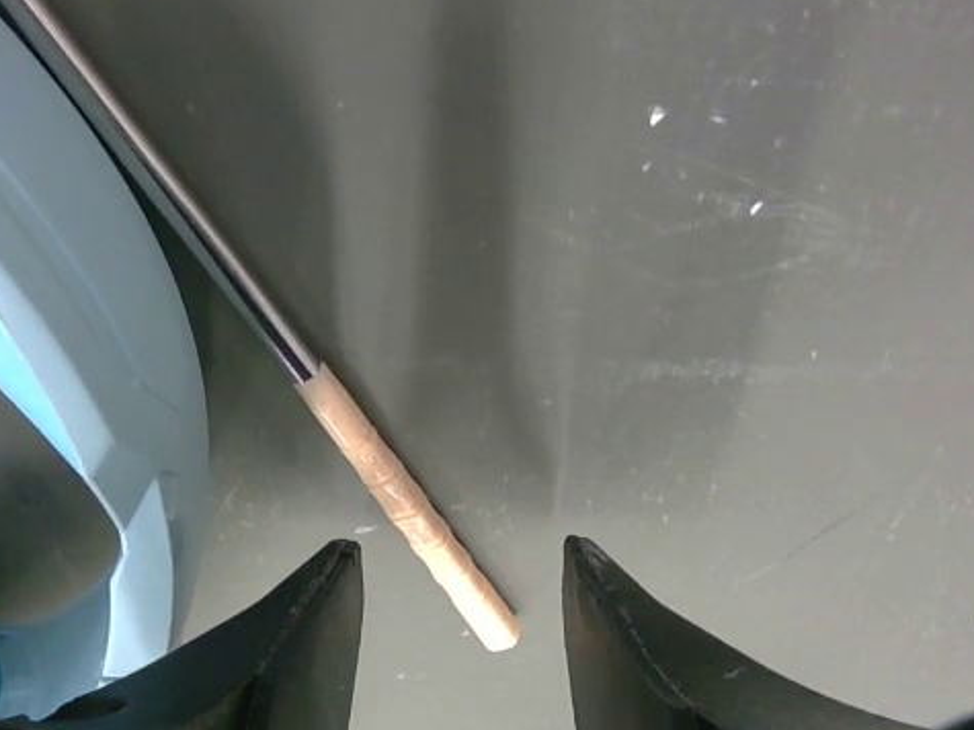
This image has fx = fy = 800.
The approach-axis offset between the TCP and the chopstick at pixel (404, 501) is 1 cm.
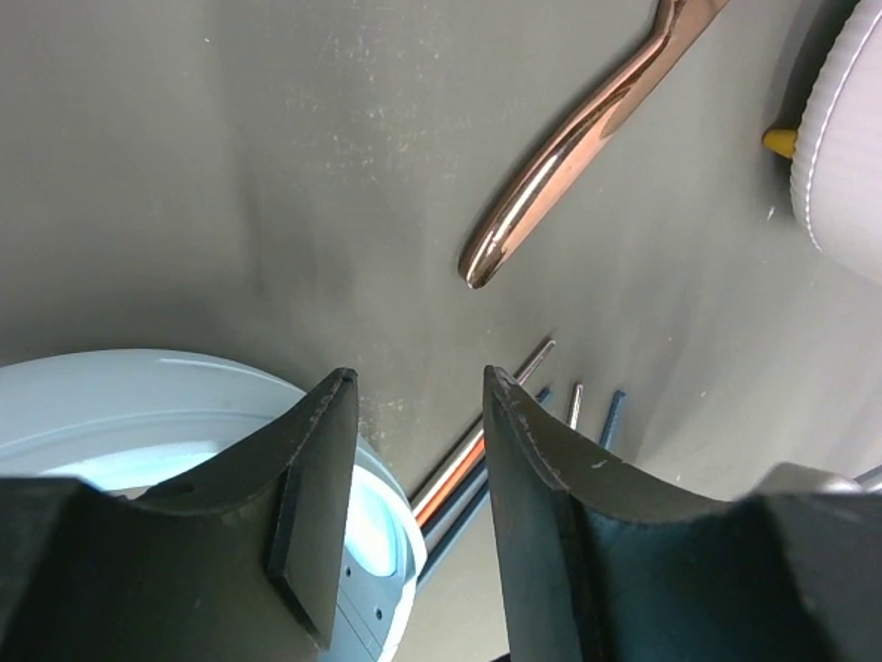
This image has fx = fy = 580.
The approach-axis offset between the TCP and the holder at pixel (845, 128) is 9 cm.
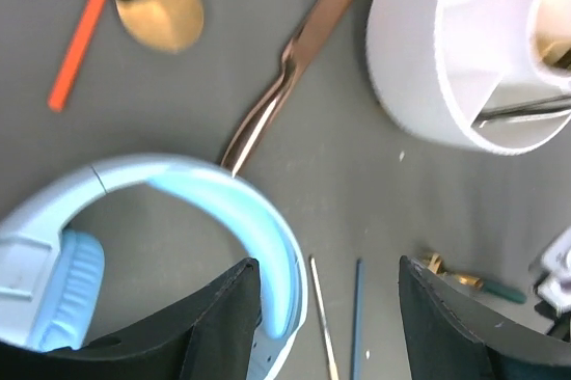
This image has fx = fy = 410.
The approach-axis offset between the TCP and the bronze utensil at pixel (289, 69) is 17 cm.
